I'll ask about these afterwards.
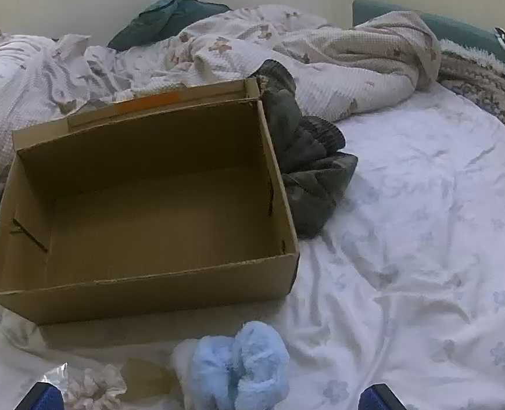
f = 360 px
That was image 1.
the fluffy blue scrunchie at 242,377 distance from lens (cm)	22.4
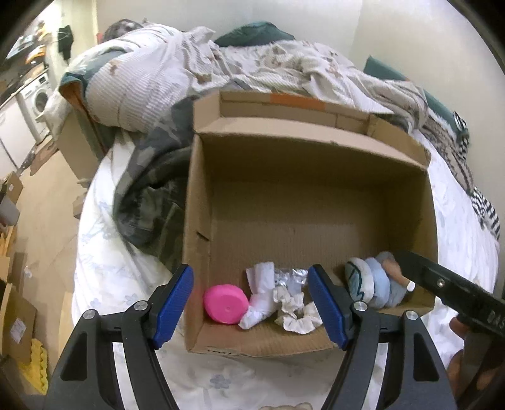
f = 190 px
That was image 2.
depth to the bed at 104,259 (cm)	22.2
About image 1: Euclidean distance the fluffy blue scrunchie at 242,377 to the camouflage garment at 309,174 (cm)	25.6
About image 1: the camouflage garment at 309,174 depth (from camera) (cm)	41.6
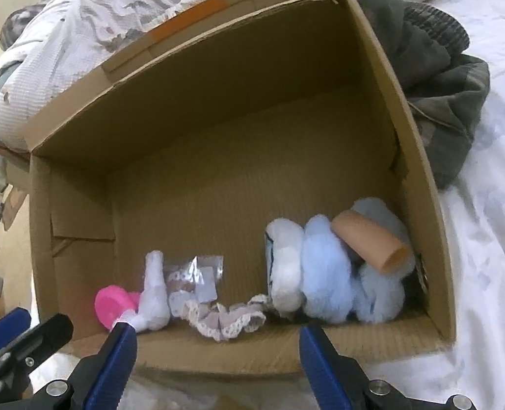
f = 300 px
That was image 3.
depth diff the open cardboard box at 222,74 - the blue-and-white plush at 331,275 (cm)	3.0
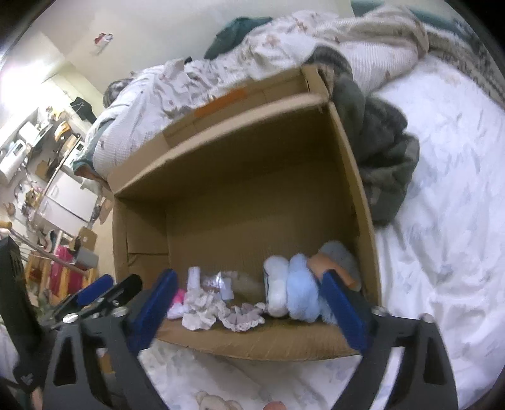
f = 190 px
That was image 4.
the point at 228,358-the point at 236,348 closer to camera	point at 236,348
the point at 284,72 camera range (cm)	23.9
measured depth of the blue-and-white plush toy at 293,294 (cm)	16.4
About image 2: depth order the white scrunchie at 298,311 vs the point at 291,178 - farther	point at 291,178
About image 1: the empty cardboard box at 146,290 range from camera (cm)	28.3
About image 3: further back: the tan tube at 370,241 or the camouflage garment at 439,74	camouflage garment
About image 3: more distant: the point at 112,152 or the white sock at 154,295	point at 112,152
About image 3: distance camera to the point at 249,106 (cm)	24.9
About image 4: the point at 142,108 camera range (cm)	48.5
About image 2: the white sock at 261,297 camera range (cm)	19.7
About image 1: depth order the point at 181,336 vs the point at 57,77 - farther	point at 57,77
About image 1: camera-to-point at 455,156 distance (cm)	58.9
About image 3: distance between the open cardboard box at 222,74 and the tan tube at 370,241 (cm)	14.5
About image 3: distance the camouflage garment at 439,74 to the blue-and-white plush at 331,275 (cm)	18.6
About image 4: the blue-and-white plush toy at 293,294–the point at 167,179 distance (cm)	18.7
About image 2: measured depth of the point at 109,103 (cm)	26.5
